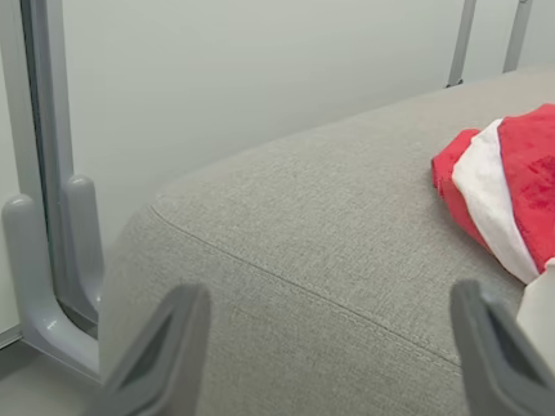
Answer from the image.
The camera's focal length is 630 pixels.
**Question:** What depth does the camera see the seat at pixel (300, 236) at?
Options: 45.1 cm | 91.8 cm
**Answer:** 45.1 cm

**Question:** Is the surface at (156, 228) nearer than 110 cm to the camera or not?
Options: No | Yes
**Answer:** Yes

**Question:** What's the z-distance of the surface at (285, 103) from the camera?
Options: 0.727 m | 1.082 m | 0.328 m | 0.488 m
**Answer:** 1.082 m

